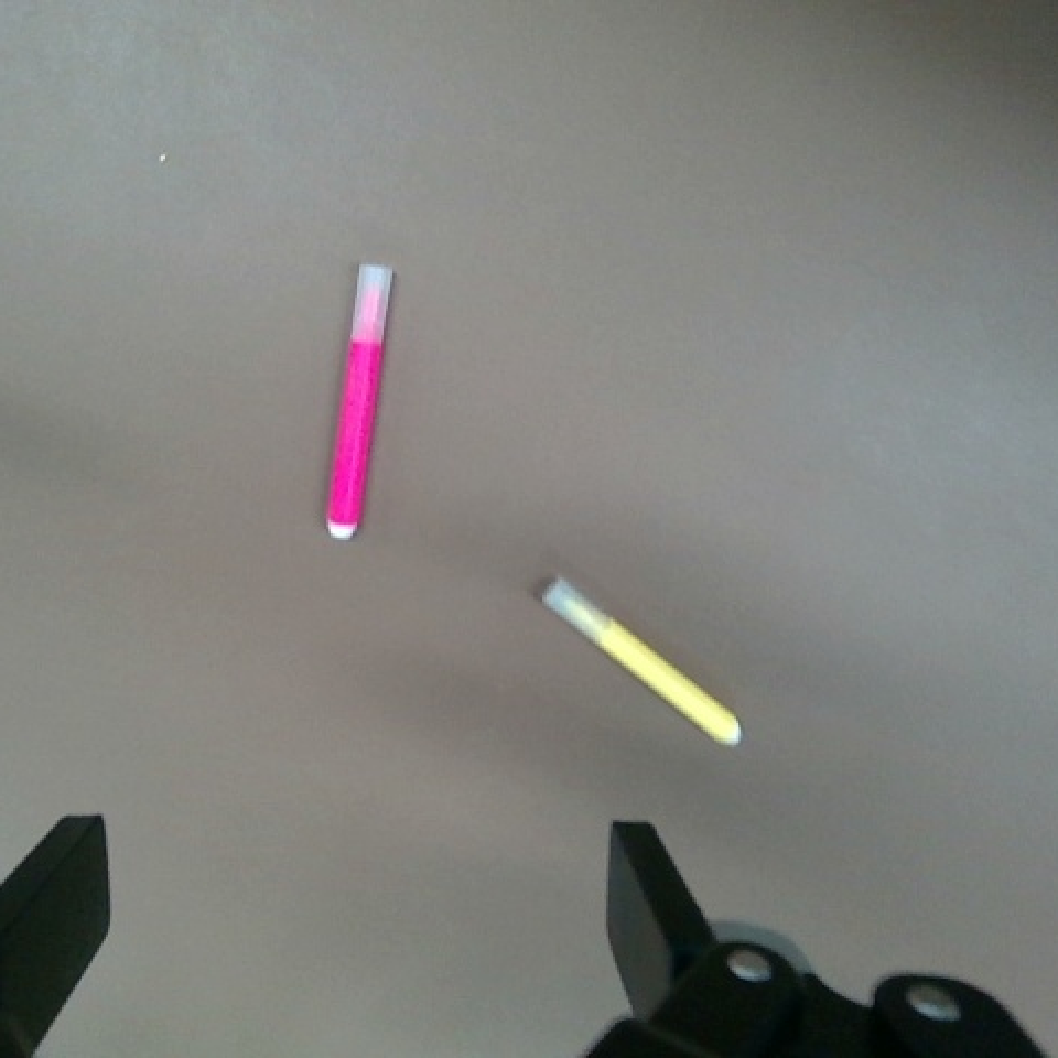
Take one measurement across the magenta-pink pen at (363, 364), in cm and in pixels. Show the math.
True size ≈ 13.5 cm
Edge pixels: (341, 539), (377, 266)
Apparent size = √((377 - 341)² + (539 - 266)²) = 275 px
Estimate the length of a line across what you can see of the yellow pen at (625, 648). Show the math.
True size ≈ 13.7 cm
Edge pixels: (547, 586), (738, 738)
Apparent size = √((738 - 547)² + (738 - 586)²) = 244 px
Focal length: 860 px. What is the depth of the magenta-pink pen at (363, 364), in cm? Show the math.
Depth = focal length · true size / apparent size = 860 · 13.5 / 275 = 42.2 cm
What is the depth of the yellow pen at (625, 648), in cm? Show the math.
Depth = focal length · true size / apparent size = 860 · 13.7 / 244 = 48.3 cm
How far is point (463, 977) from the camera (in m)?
0.51
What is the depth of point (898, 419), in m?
0.42
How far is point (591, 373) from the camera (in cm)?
42.0
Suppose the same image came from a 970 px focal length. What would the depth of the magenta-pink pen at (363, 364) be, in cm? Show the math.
Depth = focal length · true size / apparent size = 970 · 13.5 / 275 = 47.6 cm
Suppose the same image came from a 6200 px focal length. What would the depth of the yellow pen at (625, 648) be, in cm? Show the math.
Depth = focal length · true size / apparent size = 6200 · 13.7 / 244 = 348.1 cm
